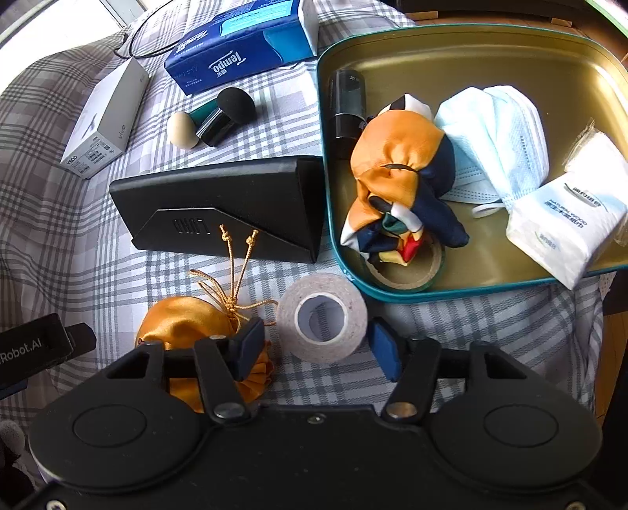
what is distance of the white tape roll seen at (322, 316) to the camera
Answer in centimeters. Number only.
16.7

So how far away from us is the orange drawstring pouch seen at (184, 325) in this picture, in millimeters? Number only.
124

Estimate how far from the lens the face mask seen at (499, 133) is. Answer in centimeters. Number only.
13.1

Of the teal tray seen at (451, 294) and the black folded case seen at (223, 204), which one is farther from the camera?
black folded case

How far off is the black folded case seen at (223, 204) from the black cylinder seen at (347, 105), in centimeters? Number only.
10.4

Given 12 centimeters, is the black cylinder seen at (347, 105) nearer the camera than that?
No

